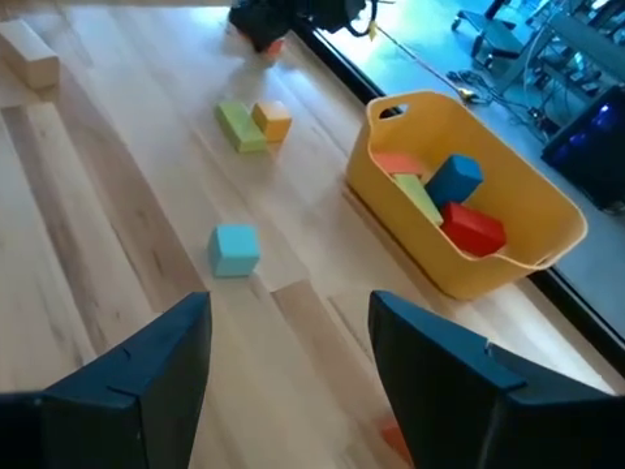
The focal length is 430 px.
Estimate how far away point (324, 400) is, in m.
0.288
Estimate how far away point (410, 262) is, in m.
0.395
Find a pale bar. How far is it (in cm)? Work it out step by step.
Pixel: (27, 54)
Edge pixels: (12, 69), (41, 39)
Size in pixels = √((41 − 12)² + (69 − 39)²) = 42 px
Real size ≈ 3.8 cm
Depth = focal length × real size / size in pixels = 430 × 3.8 / 42 = 38.9 cm
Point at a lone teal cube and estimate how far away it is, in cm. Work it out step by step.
Pixel: (236, 248)
Edge pixels: (234, 224), (234, 276)
Size in pixels = 276 − 224 = 52 px
Real size ≈ 3.9 cm
Depth = focal length × real size / size in pixels = 430 × 3.9 / 52 = 32.2 cm
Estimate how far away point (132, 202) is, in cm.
33.9
